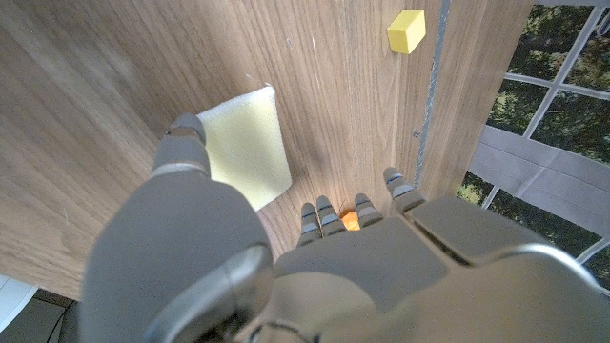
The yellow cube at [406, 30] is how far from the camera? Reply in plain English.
The camera is 20.7 cm from the yellow cube at [406, 30].

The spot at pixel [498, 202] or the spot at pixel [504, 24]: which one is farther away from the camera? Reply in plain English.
The spot at pixel [498, 202] is the more distant one.

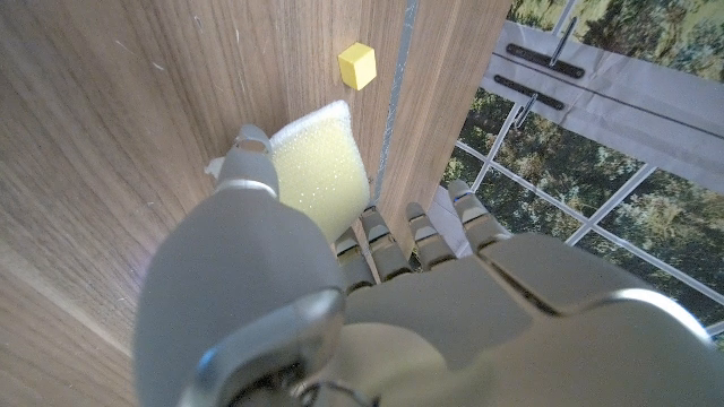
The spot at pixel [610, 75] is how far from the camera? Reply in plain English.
The camera is 35.2 cm from the spot at pixel [610, 75].

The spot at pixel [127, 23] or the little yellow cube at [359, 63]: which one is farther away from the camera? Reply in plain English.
The little yellow cube at [359, 63] is the more distant one.

